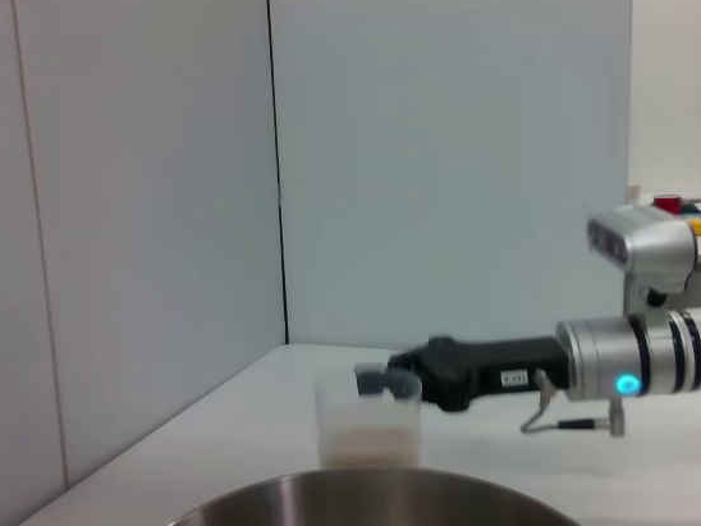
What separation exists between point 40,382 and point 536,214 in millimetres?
533

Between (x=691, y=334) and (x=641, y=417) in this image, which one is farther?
(x=641, y=417)

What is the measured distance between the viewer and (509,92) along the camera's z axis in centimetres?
83.8

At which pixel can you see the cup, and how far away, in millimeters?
(367, 420), 516 millimeters

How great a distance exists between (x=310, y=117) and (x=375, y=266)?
0.194 m

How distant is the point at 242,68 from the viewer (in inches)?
33.53

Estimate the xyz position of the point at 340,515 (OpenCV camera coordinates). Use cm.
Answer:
(-0.5, 13.5, 41.8)

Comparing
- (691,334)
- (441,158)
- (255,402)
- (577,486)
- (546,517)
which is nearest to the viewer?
(546,517)

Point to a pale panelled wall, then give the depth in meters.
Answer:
(448, 143), 0.873 meters

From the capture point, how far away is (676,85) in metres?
2.517

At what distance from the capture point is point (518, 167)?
0.853m

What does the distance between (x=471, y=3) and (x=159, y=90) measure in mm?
345

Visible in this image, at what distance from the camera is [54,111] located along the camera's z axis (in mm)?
588

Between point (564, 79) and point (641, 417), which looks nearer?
point (641, 417)

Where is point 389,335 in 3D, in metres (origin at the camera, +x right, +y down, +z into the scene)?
(0.047, 0.089, 0.947)

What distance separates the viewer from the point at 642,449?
0.648m

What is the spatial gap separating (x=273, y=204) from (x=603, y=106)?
0.386 metres

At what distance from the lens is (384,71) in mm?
877

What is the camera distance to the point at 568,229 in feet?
2.792
